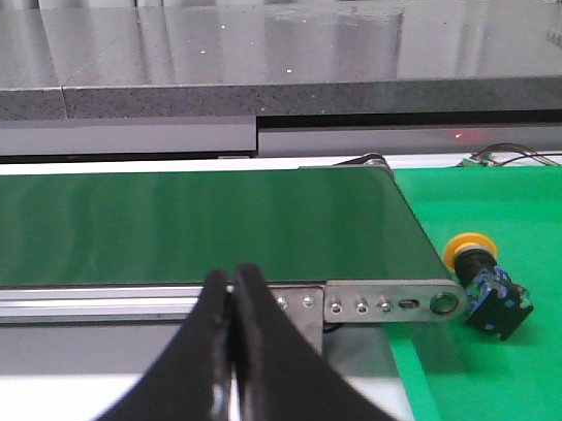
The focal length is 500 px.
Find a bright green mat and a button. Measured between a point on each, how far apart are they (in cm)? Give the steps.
Bright green mat: pixel (509, 364), depth: about 32.3 cm
Button: pixel (482, 282), depth: about 34.3 cm
Gap across the image: about 4.8 cm
Depth gap = 34.3 - 32.3 = 2.0 cm
Total distance = sqrt(gap across the image^2 + depth gap^2) = sqrt(4.8^2 + 2.0^2) = 5.2 cm
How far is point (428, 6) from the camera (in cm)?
99.1
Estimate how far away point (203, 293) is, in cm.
10.0
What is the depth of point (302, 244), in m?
0.338
